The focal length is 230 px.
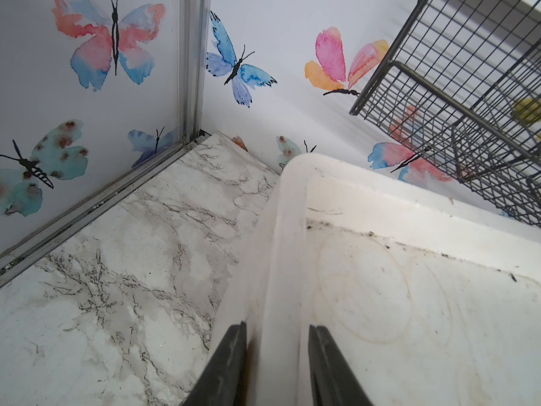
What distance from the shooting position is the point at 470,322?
13.4cm

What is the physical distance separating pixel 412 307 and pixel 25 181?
17.63 inches

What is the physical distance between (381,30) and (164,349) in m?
0.460

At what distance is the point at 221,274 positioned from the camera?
348 mm

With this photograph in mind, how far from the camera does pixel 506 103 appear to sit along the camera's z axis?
0.863 feet

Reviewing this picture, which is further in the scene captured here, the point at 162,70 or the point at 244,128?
the point at 244,128

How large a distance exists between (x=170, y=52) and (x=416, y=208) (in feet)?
1.428

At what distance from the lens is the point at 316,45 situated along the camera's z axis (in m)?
0.332

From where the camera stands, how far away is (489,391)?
116 millimetres

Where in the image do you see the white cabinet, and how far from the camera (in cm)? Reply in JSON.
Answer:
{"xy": [406, 299], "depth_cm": 13.2}

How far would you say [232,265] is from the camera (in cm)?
36.1

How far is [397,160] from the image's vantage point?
38.6 centimetres

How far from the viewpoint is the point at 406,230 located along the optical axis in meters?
0.146

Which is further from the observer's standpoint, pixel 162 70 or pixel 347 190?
pixel 162 70

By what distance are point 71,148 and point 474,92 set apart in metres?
0.541

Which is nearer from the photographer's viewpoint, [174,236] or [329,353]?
[329,353]

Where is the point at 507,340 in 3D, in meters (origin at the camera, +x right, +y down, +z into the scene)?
(0.146, 0.079, 0.134)

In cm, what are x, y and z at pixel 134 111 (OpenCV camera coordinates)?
(-22.9, -14.4, 39.3)
